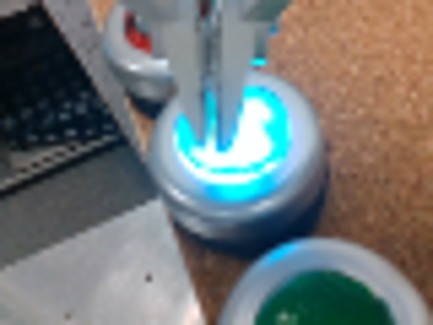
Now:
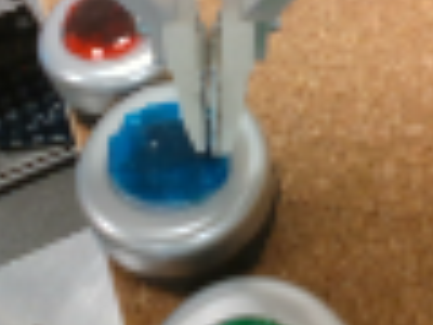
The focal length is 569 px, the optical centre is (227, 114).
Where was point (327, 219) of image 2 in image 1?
[374, 190]
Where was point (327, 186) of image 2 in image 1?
[373, 161]
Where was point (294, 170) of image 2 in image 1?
[342, 148]
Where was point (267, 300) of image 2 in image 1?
[334, 256]
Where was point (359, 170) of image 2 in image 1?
[402, 146]
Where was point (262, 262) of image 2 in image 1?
[317, 228]
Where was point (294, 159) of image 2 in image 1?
[341, 138]
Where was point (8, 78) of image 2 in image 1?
[20, 78]
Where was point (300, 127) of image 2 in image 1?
[344, 109]
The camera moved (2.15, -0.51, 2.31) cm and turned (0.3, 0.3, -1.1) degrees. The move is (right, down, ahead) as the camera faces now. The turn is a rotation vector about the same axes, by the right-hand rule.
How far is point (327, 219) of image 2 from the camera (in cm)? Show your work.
In image 1: (374, 190)
Lens distortion: small
With the camera's turn undone = (374, 190) rotated by (-0.3, -0.3, 1.1) degrees = (369, 196)
Parallax in x = 369 - 327 = 42 px
Pixels from centre = 369 - 227 = 142 px
Depth = (focal length * move right - pixels from centre * move ahead) / parallax = (569 * 2.15 - 142 * 2.31) / 42 = (1223.35 - 328.02) / 42 = 895.33 / 42 = 21.3 cm
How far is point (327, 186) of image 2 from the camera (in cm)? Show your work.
In image 1: (373, 161)
Lens distortion: small
With the camera's turn undone = (373, 161) rotated by (-0.3, -0.3, 1.1) degrees = (369, 167)
Parallax in x = 369 - 327 = 42 px
Pixels from centre = 369 - 227 = 142 px
Depth = (focal length * move right - pixels from centre * move ahead) / parallax = (569 * 2.15 - 142 * 2.31) / 42 = (1223.35 - 328.02) / 42 = 895.33 / 42 = 21.3 cm
